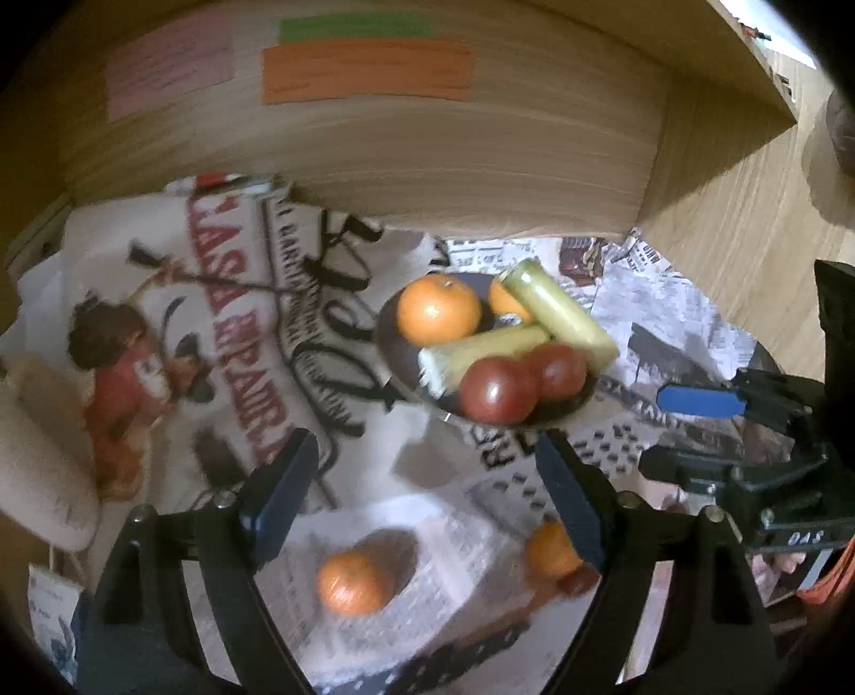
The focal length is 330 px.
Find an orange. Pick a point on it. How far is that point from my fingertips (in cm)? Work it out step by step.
Where the fingertips would meet: at (427, 430), depth ≈ 13.1 cm
Orange: at (437, 307), depth ≈ 24.1 cm
Forward = object depth - fingertip depth = 24.1 - 13.1 = 11.0 cm
Right of the fingertips ≈ 0.8 cm
Down from the fingertips ≈ -6.2 cm
Distance = √(forward² + right² + down²) = √(11.0² + 0.8² + (-6.2)²) = 12.7 cm
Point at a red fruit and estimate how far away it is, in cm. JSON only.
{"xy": [497, 389], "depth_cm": 18.8}
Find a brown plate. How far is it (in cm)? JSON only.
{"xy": [399, 355], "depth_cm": 25.2}
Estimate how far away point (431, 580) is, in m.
0.146
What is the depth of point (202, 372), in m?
0.213
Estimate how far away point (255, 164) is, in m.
0.252
